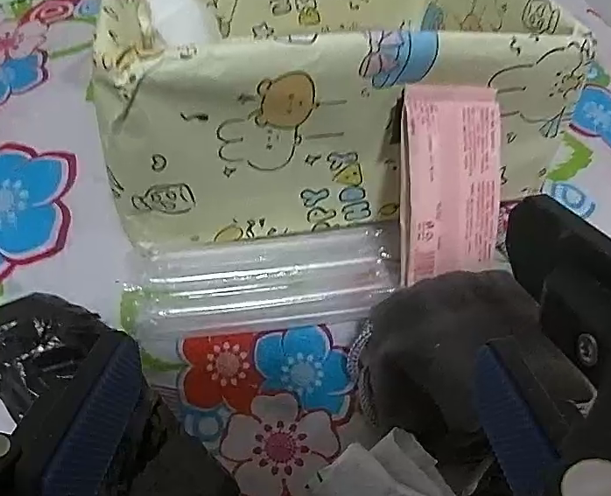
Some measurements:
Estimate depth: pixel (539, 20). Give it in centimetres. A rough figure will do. Somewhere near 21 cm.
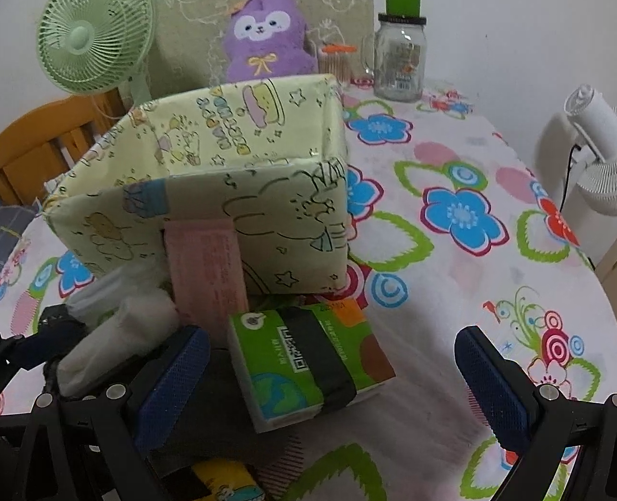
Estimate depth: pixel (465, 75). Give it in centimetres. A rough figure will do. Somewhere near 46 cm.
